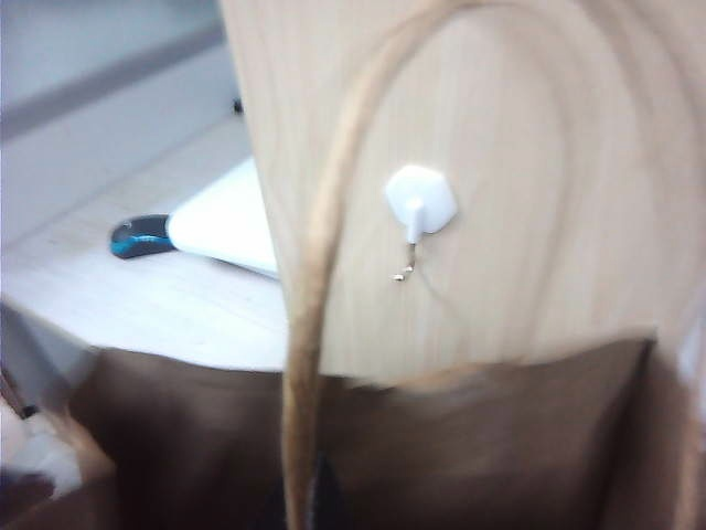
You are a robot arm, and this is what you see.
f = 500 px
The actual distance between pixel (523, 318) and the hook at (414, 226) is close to 3in.
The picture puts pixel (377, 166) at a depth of 8in.
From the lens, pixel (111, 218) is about 28in away.
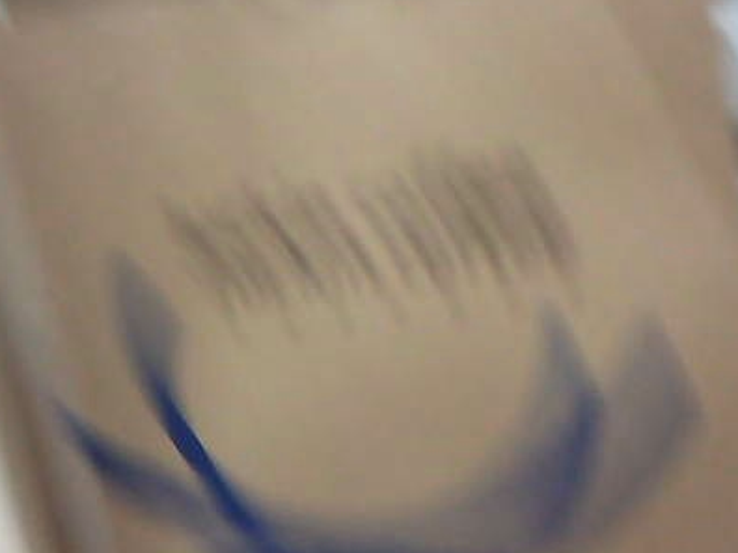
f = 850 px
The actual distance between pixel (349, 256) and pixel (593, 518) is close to 4in.
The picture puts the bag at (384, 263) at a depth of 9in.
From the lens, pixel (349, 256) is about 9in away.
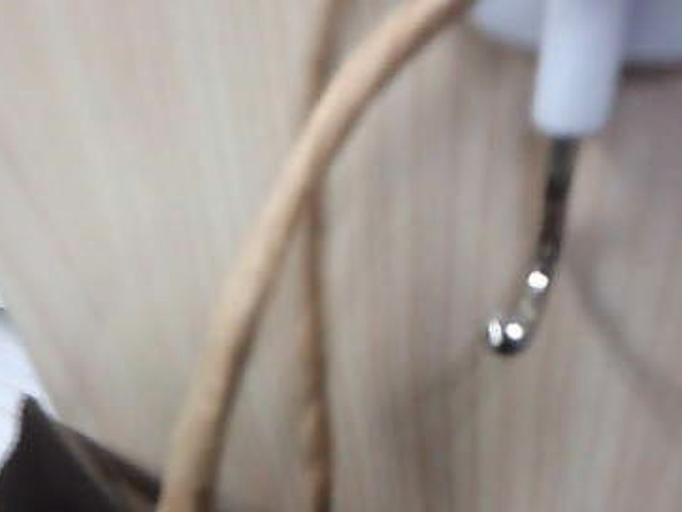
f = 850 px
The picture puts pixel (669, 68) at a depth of 3in.
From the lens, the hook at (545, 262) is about 3in away.
